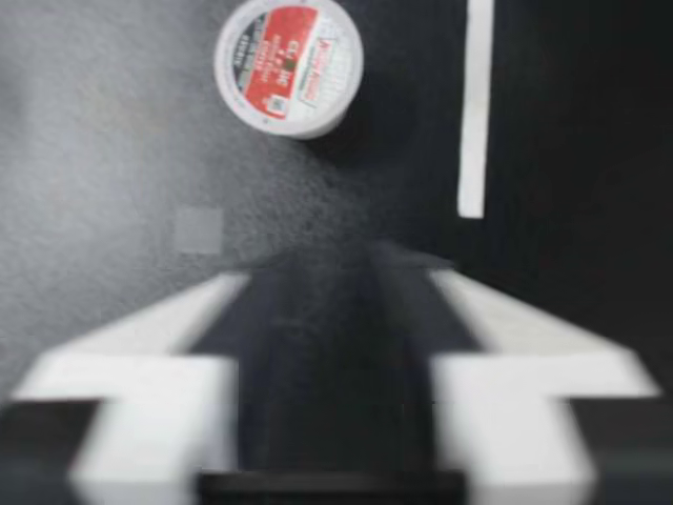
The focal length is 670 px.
From where the camera stands, is the capsule at (289, 65) or pixel (131, 258) closer? Use a full sentence. Between the capsule at (289, 65) and pixel (131, 258), the one that comes first in depth is the capsule at (289, 65).
From where the camera stands, is pixel (72, 175) or pixel (276, 91) closer? Use a full sentence. Between pixel (72, 175) and pixel (276, 91), the one that comes first in depth is pixel (276, 91).
What's the length of the vector from the capsule at (289, 65) to pixel (521, 60)? Use a full sentence. Pixel (521, 60) lies at a distance from the capsule at (289, 65) of about 9.1 cm.
Depth estimate for pixel (44, 271), please. Tell me briefly. Pixel (44, 271) appears at a camera distance of 26.8 cm.
How far back from the lens is pixel (521, 60)? Tell me briefly. Along the camera's viewing axis, pixel (521, 60) is 25.5 cm out.
Need depth of pixel (653, 148) from the camera. Tell me briefly. The z-distance from the camera to pixel (653, 148) is 25.0 cm.
